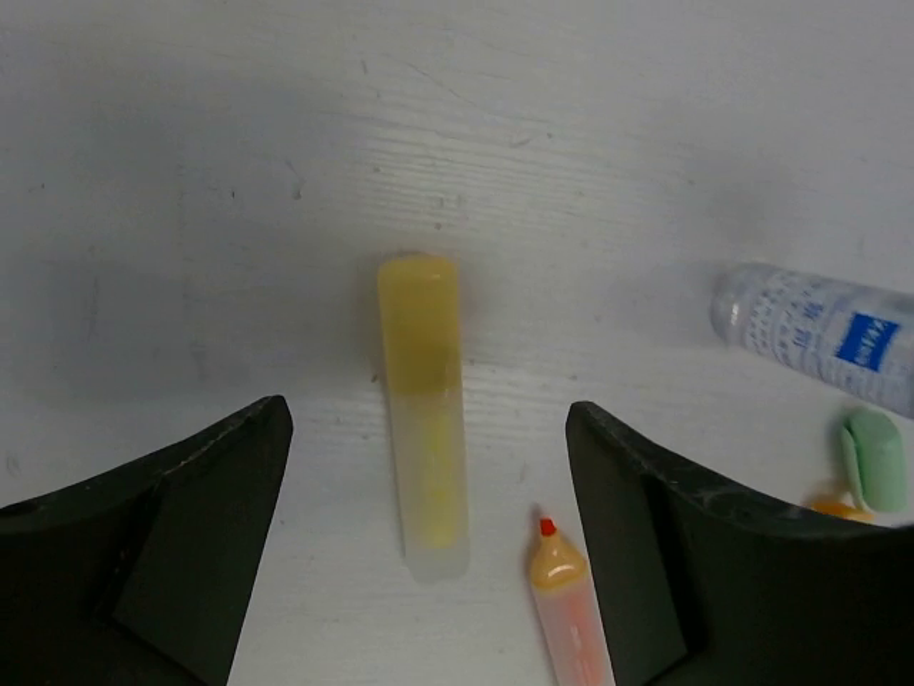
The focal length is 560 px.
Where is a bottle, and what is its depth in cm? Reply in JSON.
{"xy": [839, 332], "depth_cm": 15.9}
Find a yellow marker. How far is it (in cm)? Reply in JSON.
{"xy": [417, 285], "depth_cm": 16.1}
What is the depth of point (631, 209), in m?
0.184
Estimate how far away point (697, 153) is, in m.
0.183
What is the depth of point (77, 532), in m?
0.067
